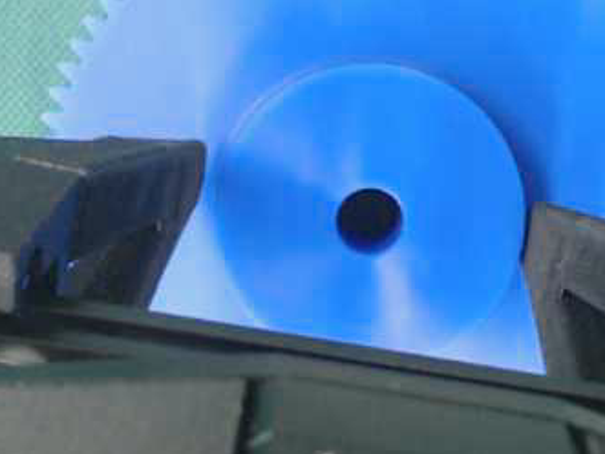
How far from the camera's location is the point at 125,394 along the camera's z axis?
0.096 metres

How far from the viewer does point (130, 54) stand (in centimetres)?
18.2

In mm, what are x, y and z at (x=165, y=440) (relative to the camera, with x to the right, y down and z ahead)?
(-11, 16, 91)

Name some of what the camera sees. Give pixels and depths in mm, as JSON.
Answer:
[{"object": "raised hub", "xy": [366, 215], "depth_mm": 182}]

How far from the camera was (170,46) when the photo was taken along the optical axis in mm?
181

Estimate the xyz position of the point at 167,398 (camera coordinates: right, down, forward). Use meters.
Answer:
(-0.011, 0.014, 0.096)

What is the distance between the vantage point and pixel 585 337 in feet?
0.539

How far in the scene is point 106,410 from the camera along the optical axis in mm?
94

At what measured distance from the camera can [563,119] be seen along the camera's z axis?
7.17 inches

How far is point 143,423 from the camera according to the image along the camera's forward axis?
9.3 cm

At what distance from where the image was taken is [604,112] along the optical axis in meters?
0.182
